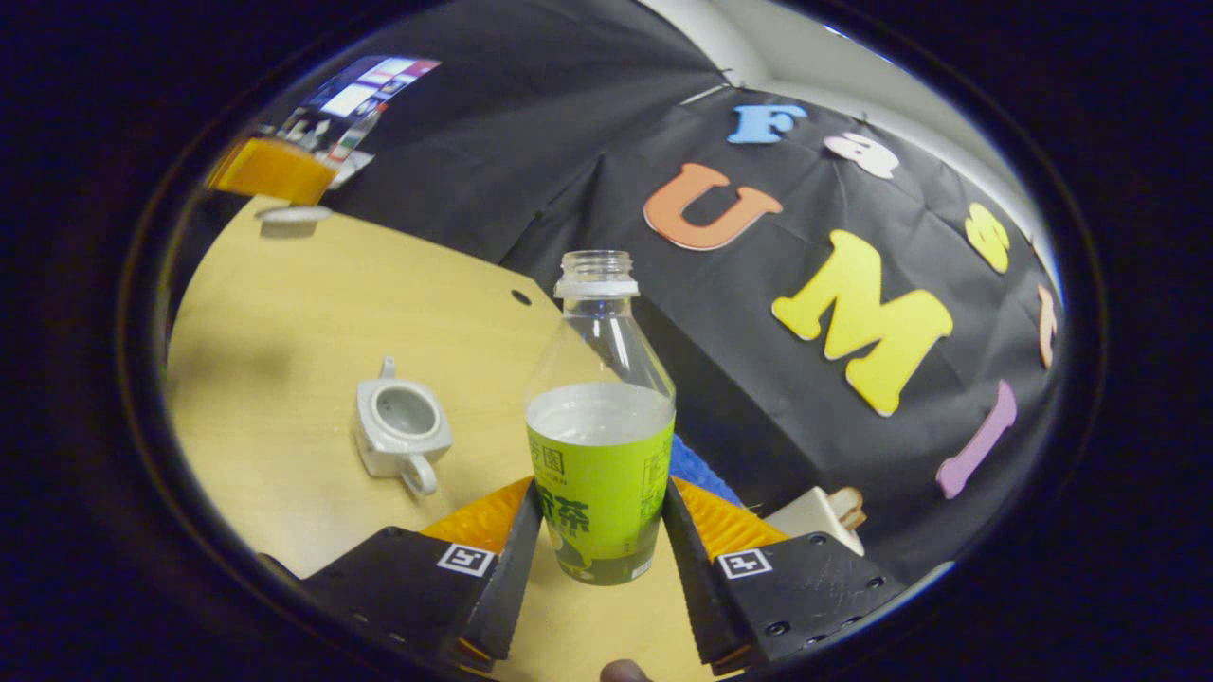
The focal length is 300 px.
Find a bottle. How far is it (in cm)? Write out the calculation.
Position in the image: (600, 386)
Edge pixels: (527, 420), (674, 414)
Size in pixels = sqrt((674 - 527)**2 + (420 - 414)**2) = 147 px
Actual size ~ 5.6 cm
Distance from the camera = focal length * actual size / size in pixels = 300 * 5.6 / 147 = 11.4 cm
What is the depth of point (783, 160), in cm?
59.0
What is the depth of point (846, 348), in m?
0.44
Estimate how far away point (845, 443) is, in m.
0.40
